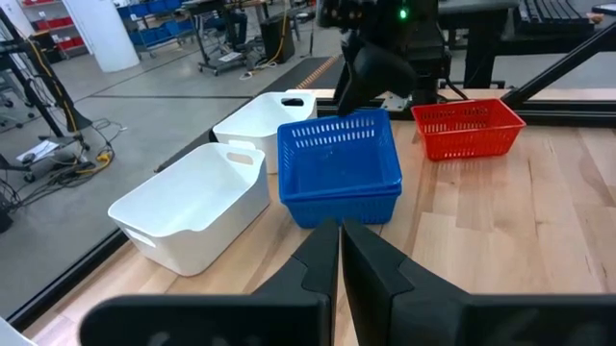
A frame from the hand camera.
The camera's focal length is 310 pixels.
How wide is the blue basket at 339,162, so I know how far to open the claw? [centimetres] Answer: ~15.3 centimetres.
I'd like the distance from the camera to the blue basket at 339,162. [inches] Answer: ~18.2 inches.
